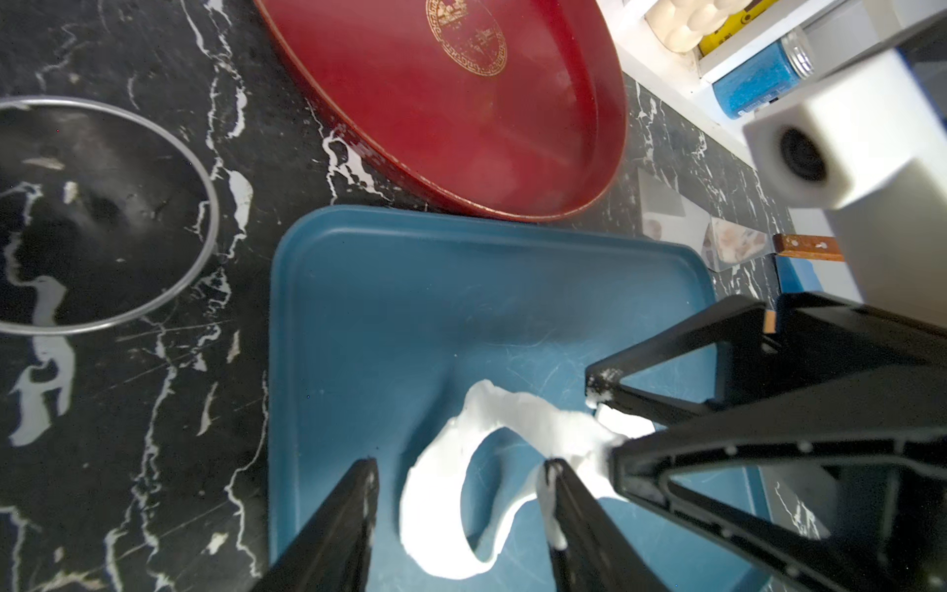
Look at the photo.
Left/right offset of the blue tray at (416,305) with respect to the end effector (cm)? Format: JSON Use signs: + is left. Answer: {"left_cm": 2.6}
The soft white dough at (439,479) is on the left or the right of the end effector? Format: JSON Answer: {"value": "left"}
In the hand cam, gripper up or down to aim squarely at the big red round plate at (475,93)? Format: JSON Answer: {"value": "up"}
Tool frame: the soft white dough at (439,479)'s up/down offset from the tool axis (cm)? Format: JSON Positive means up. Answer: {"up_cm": -6.2}
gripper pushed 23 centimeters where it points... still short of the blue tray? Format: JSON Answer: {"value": false}
